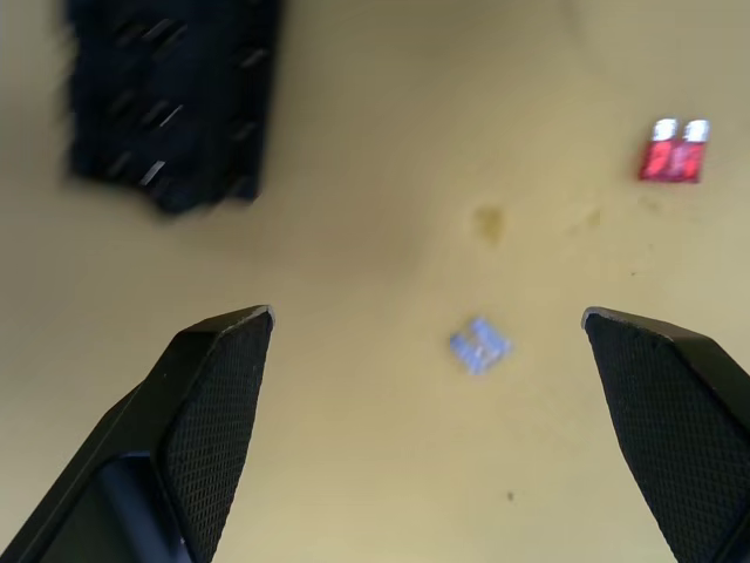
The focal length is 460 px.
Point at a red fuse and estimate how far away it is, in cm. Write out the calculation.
Position in the image: (658, 164)
Edge pixels: (656, 181), (662, 119)
Size in pixels = sqrt((662 - 656)^2 + (181 - 119)^2) = 62 px
Physical size: about 1.9 cm
Depth = focal length * physical size / size in pixels = 460 * 1.9 / 62 = 14.1 cm
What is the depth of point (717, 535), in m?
0.062
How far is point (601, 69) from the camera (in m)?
0.130
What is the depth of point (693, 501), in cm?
6.7
